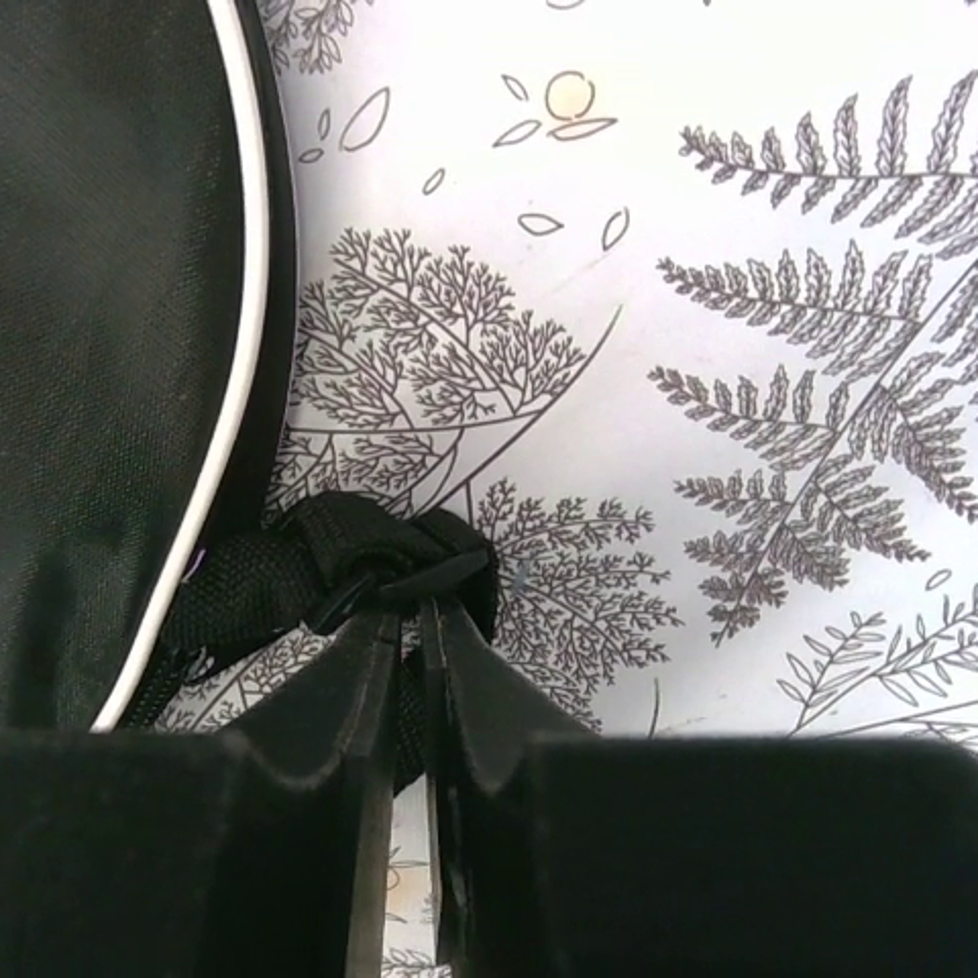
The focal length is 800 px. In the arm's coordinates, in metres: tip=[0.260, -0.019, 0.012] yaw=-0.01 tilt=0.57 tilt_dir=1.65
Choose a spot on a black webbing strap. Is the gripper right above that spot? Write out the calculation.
Black webbing strap: at (339, 559)
Where the gripper would land: (411, 600)
Error right in the image ≈ -0.012 m
Error up in the image ≈ 0.012 m
Image right, in the arm's axes = (cos(yaw), sin(yaw)) = (cos(-0.01), sin(-0.01)) = (1.000, -0.010)
Image up, in the arm's axes = (-sin(yaw), cos(yaw)) = (0.010, 1.000)
Move = error right × image right + error up × image up = -0.012 × (1.000, -0.010) + 0.012 × (0.010, 1.000) = (-0.012, 0.012) m
Target = tip + move = (0.260, -0.019) + (-0.012, 0.012) = (0.248, -0.007) m
Length of the move = √((-0.012)² + 0.012²) = 0.017 m
Lined up (within 0.02 m)? 0.017 < 0.02, so yes
